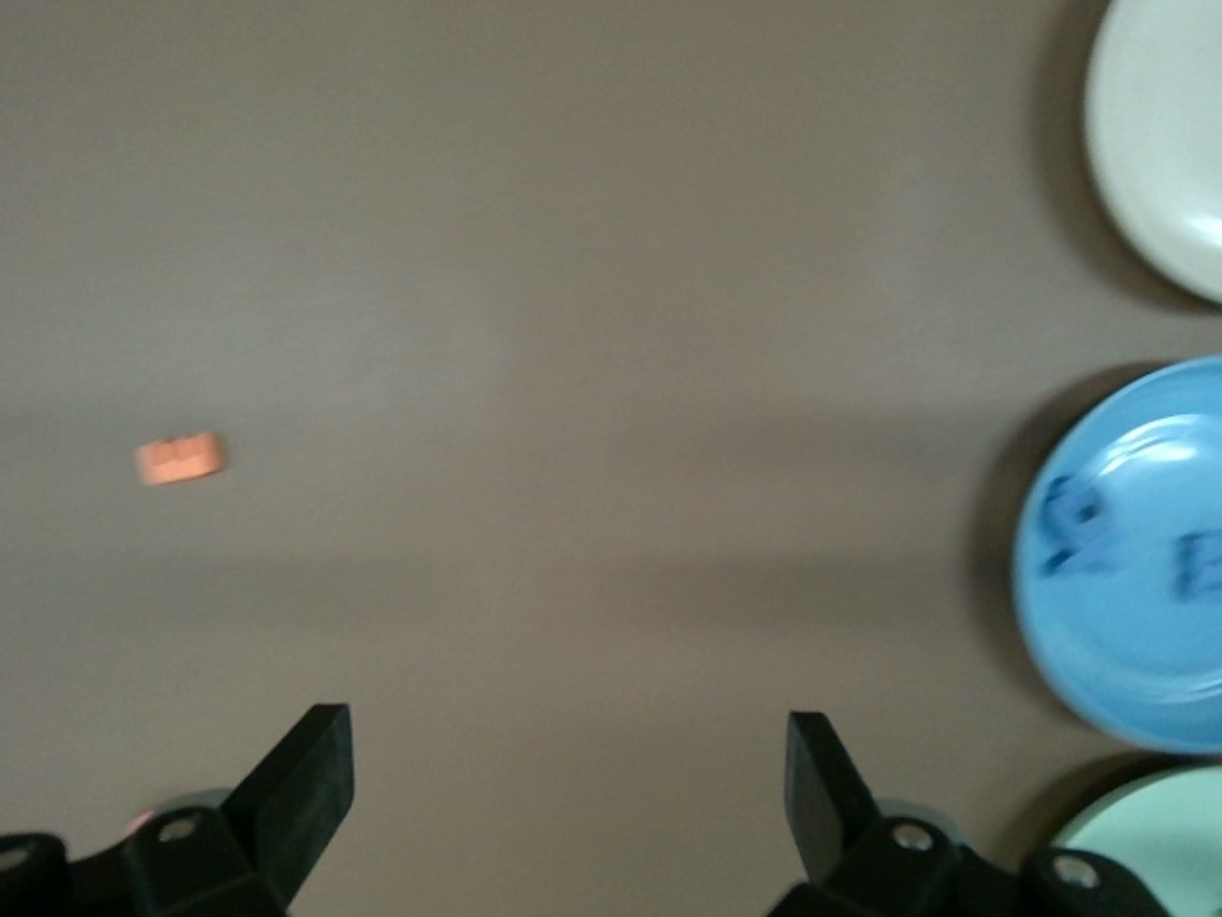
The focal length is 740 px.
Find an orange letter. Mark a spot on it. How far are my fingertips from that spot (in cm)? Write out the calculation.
Where the fingertips would meet: pixel (570, 746), depth ≈ 16.4 cm
Orange letter: pixel (184, 459), depth ≈ 36.9 cm
Forward = object depth - fingertip depth = 36.9 - 16.4 = 20.5 cm
Right of the fingertips ≈ -20.7 cm
Down from the fingertips ≈ -6.6 cm
Straight-line distance = √(forward² + right² + down²) = √(20.5² + (-20.7)² + (-6.6)²) = 29.9 cm
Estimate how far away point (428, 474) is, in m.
0.378
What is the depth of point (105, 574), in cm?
38.1
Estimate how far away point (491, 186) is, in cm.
36.4
